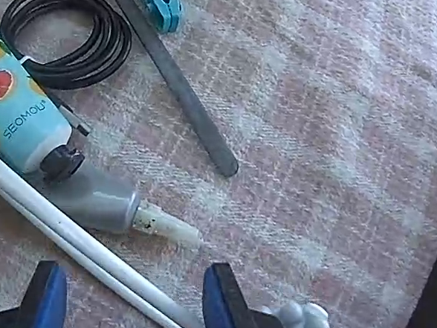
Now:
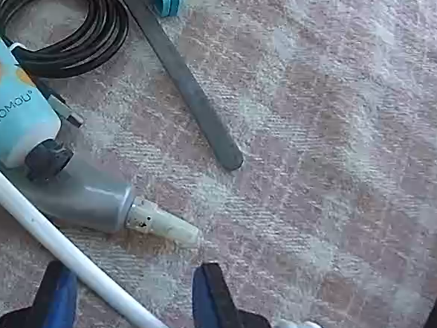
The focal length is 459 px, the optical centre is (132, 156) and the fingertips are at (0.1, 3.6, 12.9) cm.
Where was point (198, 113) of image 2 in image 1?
[197, 123]
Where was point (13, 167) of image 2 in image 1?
[30, 172]
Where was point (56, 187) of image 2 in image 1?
[67, 190]
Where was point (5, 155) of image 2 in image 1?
[22, 161]
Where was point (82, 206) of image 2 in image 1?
[92, 209]
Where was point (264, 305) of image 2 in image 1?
[260, 301]
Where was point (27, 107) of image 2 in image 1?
[41, 116]
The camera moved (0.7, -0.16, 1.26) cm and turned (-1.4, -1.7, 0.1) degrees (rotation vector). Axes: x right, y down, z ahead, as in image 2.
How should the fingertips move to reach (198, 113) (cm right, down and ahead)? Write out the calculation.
Same point in image 1: (197, 123)
Lens distortion: small
With the camera's turn undone = (197, 123) rotated by (1.4, 1.7, -0.1) degrees = (211, 111)
Disparity in x = 211 - 198 = 13 px
Pixels from centre = 211 - 132 = 79 px
Depth = (focal length * move right - pixels from centre * move ahead) / disparity = (459 * 0.7 - 79 * 1.26) / 13 = (321.3 - 99.54) / 13 = 221.76 / 13 = 17.1 cm
Right of the camera = (x - centre x) * depth / focal length = (198 - 132) * 17.1 / 459 = 2.5 cm
Down from the camera = (y - centre y) * depth / focal length = (113 - 156) * 17.1 / 459 = -1.6 cm
Offset = (right, down, depth) - fingertips = (2.5, -1.6, 17.1) - (0.1, 3.6, 12.9) = (2.4, -5.2, 4.2) cm
Between the fingers? no
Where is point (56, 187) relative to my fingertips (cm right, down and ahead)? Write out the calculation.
Same point in image 1: (67, 190)
Lens distortion: small
With the camera's turn undone = (67, 190) rotated by (1.4, 1.7, -0.1) degrees = (81, 179)
Disparity in x = 81 - 56 = 25 px
Pixels from centre = 81 - 132 = -51 px
Depth = (focal length * move right - pixels from centre * move ahead) / disparity = (459 * 0.7 - (-51) * 1.26) / 25 = (321.3 - (-64.26)) / 25 = 385.56 / 25 = 15.4 cm
Right of the camera = (x - centre x) * depth / focal length = (56 - 132) * 15.4 / 459 = -2.5 cm
Down from the camera = (y - centre y) * depth / focal length = (187 - 156) * 15.4 / 459 = 1.0 cm
Offset = (right, down, depth) - fingertips = (-2.5, 1.0, 15.4) - (0.1, 3.6, 12.9) = (-2.6, -2.6, 2.5) cm
Between the fingers? no
